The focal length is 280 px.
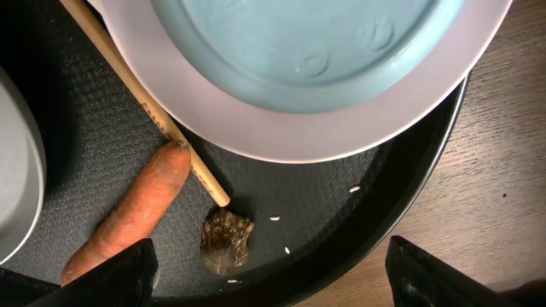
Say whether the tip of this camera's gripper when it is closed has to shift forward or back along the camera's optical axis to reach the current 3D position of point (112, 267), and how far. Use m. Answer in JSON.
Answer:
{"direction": "back", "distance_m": 0.024}

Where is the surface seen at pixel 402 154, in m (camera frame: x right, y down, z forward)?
(0.070, 0.000, 0.150)

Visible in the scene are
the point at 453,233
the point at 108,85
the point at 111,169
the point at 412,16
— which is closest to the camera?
the point at 412,16

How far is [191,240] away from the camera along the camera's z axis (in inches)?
7.36

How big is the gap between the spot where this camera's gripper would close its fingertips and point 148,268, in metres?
0.04

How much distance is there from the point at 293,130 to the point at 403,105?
0.132ft

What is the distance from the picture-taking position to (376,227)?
0.17 metres

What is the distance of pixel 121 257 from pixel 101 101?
0.10m

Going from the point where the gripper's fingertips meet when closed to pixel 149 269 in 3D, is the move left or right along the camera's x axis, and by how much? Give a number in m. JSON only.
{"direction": "left", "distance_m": 0.040}

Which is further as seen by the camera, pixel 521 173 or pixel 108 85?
pixel 521 173

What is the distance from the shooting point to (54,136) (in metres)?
0.15

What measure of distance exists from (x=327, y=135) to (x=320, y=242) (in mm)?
107

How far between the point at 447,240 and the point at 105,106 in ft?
0.76

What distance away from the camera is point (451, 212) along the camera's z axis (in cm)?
18.1

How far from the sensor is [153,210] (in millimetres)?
145

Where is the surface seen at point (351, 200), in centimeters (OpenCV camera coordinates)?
(4.9, 2.9, 17.2)

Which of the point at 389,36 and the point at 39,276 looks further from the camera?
the point at 39,276

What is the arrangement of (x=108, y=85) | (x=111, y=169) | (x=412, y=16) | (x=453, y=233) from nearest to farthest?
(x=412, y=16) < (x=108, y=85) < (x=111, y=169) < (x=453, y=233)

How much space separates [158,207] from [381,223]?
0.414 feet

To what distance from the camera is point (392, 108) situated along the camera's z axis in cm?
9.7

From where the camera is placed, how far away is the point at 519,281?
8.52 inches

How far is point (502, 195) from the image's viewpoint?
0.574 feet

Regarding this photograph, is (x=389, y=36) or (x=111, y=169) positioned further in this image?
(x=111, y=169)

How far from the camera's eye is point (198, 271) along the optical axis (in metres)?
0.20

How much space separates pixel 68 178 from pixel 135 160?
0.146 ft

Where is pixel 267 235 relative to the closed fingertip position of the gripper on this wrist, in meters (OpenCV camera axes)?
(-0.003, 0.021, 0.090)

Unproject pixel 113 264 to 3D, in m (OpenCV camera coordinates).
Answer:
(-0.042, 0.029, 0.072)
